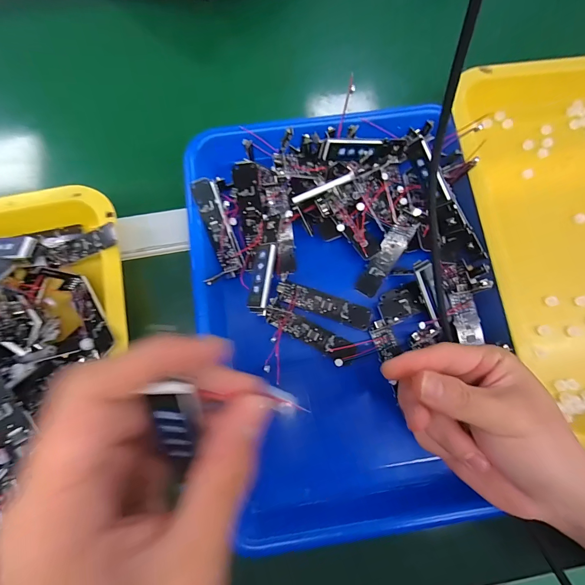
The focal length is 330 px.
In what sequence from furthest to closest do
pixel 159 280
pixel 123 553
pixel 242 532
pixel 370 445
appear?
1. pixel 159 280
2. pixel 370 445
3. pixel 242 532
4. pixel 123 553

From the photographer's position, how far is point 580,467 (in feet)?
0.590

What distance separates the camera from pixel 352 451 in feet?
0.838

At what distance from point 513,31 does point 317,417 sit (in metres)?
0.780

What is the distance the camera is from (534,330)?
0.922 ft

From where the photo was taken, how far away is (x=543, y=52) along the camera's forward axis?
25.55 inches

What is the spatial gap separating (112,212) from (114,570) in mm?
246

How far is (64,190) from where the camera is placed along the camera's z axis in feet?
0.881

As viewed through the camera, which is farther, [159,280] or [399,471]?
[159,280]

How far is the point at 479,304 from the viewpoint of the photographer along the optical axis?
10.49 inches

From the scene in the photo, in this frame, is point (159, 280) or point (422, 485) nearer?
point (422, 485)

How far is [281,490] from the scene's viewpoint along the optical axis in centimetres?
24.6

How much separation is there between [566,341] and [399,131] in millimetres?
231

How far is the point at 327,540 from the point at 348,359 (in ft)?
0.421

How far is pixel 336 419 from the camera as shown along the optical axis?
0.863ft

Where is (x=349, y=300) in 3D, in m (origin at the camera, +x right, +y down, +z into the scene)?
(0.049, 0.007, 0.283)

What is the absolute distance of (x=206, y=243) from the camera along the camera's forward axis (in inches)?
10.68

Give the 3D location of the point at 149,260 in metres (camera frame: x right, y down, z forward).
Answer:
(-0.138, -0.031, 0.318)

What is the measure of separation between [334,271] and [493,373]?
0.142 meters

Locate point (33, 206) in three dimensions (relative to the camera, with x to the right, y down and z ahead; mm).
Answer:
(-216, -72, 274)

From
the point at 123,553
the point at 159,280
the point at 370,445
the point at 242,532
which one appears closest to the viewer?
the point at 123,553

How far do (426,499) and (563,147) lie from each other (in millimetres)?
340

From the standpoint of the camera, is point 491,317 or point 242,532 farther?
point 491,317
